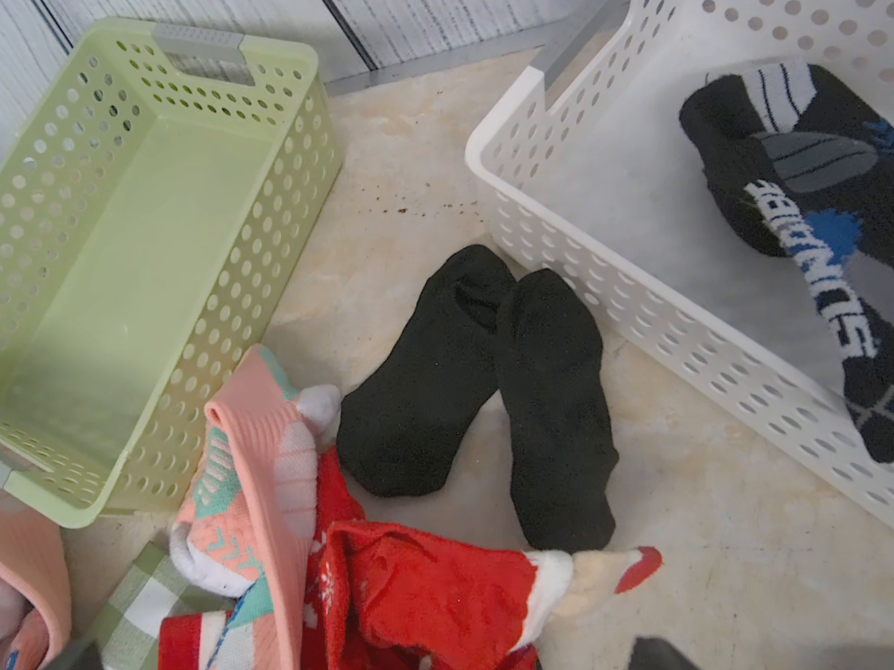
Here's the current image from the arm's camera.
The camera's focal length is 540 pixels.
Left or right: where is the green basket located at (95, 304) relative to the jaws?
left
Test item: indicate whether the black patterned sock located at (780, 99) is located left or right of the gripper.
right
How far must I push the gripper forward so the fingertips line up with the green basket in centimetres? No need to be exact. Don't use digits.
thirty-two centimetres
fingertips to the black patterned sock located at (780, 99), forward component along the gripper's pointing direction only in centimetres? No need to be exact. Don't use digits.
twenty-seven centimetres
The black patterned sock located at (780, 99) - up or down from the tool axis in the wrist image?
up
